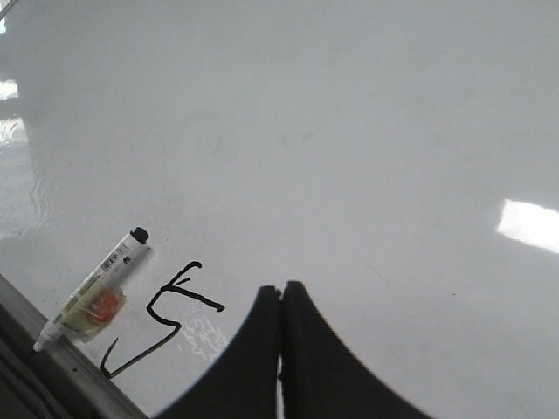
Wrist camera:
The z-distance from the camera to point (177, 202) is 38 centimeters.
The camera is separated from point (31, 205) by 46 centimeters.
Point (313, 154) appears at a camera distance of 34 centimeters.
